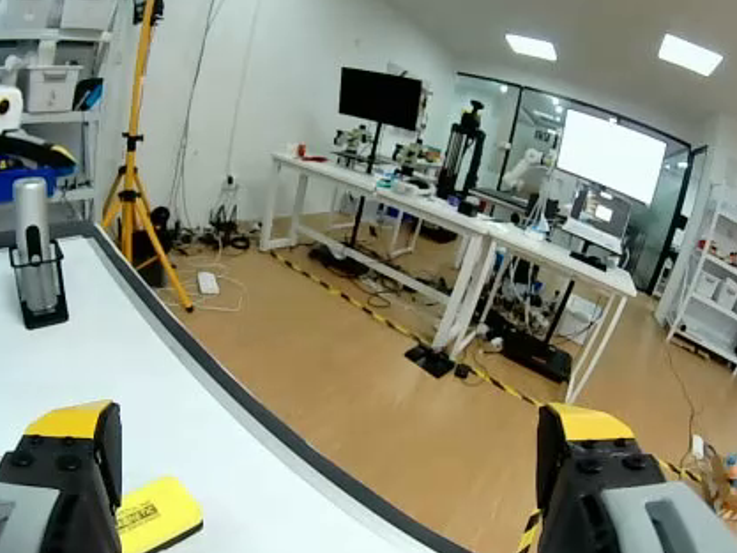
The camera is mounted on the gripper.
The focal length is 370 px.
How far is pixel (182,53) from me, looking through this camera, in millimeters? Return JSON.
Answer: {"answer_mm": 2022}
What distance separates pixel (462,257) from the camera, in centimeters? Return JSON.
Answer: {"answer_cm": 357.0}
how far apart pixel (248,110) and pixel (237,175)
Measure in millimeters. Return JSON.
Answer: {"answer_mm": 561}
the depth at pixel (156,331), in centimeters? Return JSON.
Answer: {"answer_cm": 44.4}
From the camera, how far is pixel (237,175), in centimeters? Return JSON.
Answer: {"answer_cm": 289.6}
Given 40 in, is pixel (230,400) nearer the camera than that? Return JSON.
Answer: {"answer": true}
